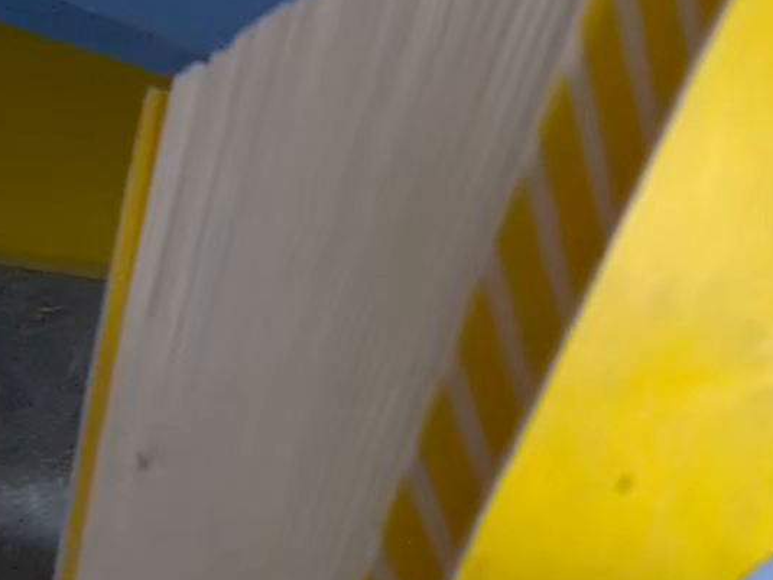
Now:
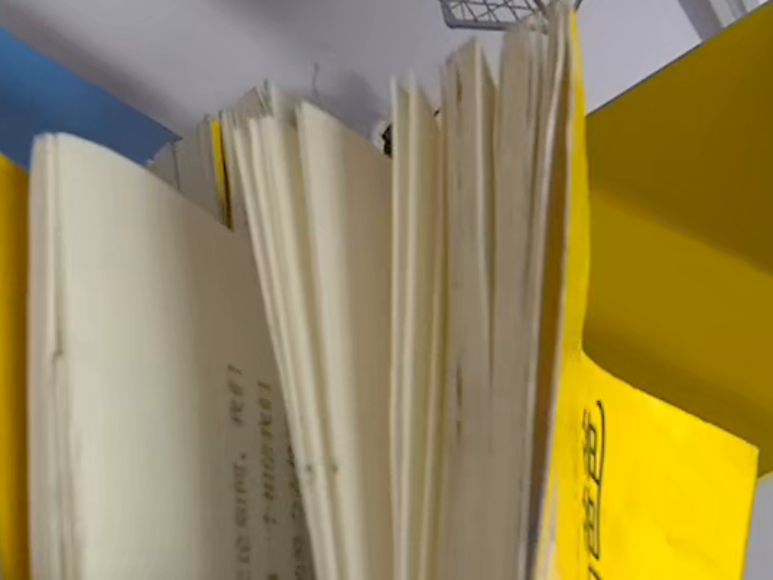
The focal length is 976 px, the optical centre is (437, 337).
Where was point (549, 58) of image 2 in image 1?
moved
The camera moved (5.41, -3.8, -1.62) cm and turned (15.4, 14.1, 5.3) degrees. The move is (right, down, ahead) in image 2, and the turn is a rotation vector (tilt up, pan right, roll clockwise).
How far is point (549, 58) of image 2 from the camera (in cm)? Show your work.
In image 1: it moved, so can't triangulate
Depth by eye ≈ 10.6 cm
